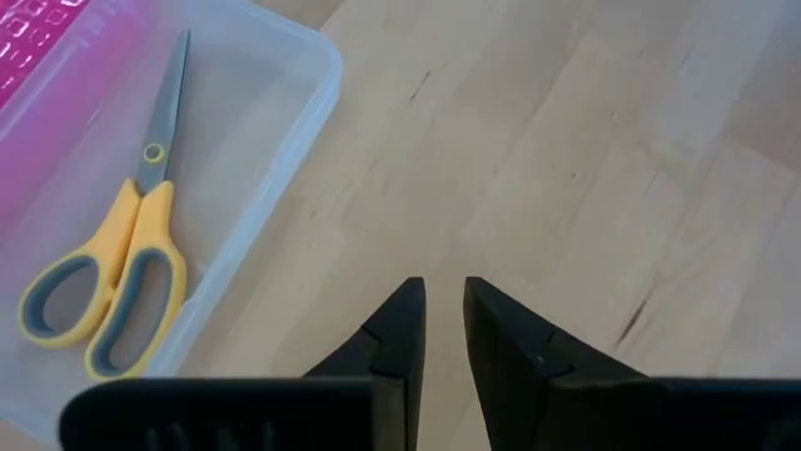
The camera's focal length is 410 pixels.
Quick one: fingertip distance to the yellow-handled scissors at (115, 271) (inches)? -> 7.1
